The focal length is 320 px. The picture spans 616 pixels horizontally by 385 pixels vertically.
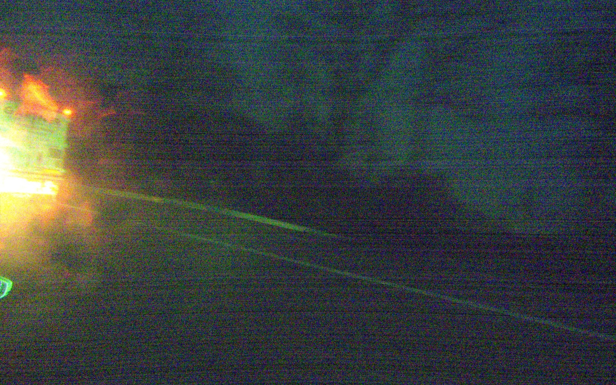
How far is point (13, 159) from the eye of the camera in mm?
11651

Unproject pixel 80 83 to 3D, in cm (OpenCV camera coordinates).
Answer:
(-937, -462, 1297)

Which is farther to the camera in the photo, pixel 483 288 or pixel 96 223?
pixel 96 223

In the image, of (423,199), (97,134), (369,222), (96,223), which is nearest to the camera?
(96,223)

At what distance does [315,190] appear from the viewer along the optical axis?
79.6 feet

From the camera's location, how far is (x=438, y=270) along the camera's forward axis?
26.7ft

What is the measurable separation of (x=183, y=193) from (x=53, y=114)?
3000 centimetres

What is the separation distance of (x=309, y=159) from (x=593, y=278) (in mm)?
17978

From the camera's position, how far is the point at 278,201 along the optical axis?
83.9 feet

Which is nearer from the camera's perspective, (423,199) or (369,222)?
(423,199)

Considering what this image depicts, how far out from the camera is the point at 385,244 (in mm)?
19458

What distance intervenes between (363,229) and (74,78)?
17.1 m

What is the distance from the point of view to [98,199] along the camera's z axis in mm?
13857

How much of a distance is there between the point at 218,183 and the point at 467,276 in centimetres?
3869

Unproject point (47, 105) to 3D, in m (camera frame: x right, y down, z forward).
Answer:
(-10.21, -3.59, 12.35)

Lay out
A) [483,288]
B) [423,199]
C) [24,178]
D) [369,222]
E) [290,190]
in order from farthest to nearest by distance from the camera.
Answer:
[369,222] → [290,190] → [423,199] → [24,178] → [483,288]

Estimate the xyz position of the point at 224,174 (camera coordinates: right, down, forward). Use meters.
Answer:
(-17.62, -5.30, 65.47)

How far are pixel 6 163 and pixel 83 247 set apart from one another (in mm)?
8496

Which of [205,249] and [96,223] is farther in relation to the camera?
[96,223]

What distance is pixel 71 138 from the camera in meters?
13.2

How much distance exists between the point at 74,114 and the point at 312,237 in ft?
41.3

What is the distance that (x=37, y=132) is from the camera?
12.1m

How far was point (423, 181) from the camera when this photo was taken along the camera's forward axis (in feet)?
74.0
